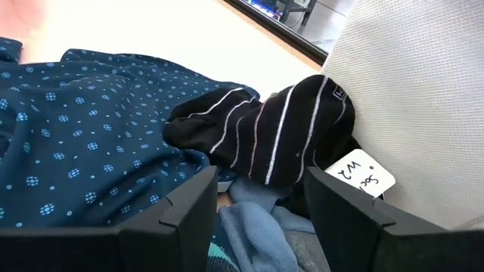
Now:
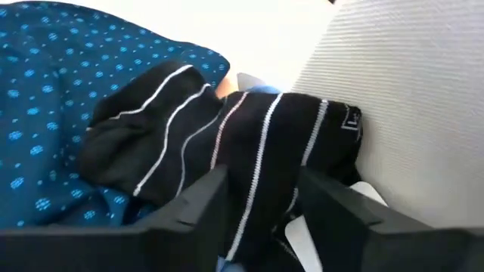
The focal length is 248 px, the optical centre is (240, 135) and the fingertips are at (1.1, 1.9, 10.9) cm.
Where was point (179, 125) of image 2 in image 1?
[236, 115]
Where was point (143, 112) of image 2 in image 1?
[209, 113]
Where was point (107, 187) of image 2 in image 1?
[191, 148]
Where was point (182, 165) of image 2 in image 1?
[237, 135]
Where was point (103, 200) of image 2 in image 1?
[190, 156]
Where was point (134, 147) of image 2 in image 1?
[204, 131]
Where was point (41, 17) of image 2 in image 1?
[131, 63]
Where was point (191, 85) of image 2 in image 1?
[244, 96]
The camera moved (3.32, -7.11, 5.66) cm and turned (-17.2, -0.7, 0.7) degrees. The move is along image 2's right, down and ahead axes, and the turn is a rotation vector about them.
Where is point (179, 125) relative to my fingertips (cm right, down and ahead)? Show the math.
Match in image 1: (236, 115)
Lens distortion: small
Without the rotation = (236, 115) rotated by (17.2, 0.7, -0.7) degrees = (238, 36)
Parallax in y = 36 − 125 = -89 px
Pixels from centre = 36 − 135 = -99 px
Depth = (focal length × move down − pixels from centre × move ahead) ÷ parallax = (248 × (-7.11) − (-99) × 5.66) ÷ (-89) = (-1763.28 − (-560.34)) ÷ (-89) = -1202.94 ÷ (-89) = 13.5 cm
Right of the camera = (x − centre x) × depth ÷ focal length = (179 − 240) × 13.5 ÷ 248 = -3.3 cm
Down from the camera = (y − centre y) × depth ÷ focal length = (125 − 135) × 13.5 ÷ 248 = -0.5 cm
Offset = (right, down, depth) − fingertips = (-3.3, -0.5, 13.5) − (1.1, 1.9, 10.9) = (-4.4, -2.4, 2.6) cm
Between the fingers? no
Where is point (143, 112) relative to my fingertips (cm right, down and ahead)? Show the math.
Match in image 1: (209, 113)
Lens distortion: small
Without the rotation = (209, 113) rotated by (17.2, 0.7, -0.7) degrees = (209, 34)
Parallax in y = 34 − 112 = -78 px
Pixels from centre = 34 − 135 = -101 px
Depth = (focal length × move down − pixels from centre × move ahead) ÷ parallax = (248 × (-7.11) − (-101) × 5.66) ÷ (-78) = (-1763.28 − (-571.66)) ÷ (-78) = -1191.62 ÷ (-78) = 15.3 cm
Right of the camera = (x − centre x) × depth ÷ focal length = (143 − 240) × 15.3 ÷ 248 = -6.0 cm
Down from the camera = (y − centre y) × depth ÷ focal length = (112 − 135) × 15.3 ÷ 248 = -1.4 cm
Offset = (right, down, depth) − fingertips = (-6.0, -1.4, 15.3) − (1.1, 1.9, 10.9) = (-7.1, -3.3, 4.4) cm
Between the fingers? no
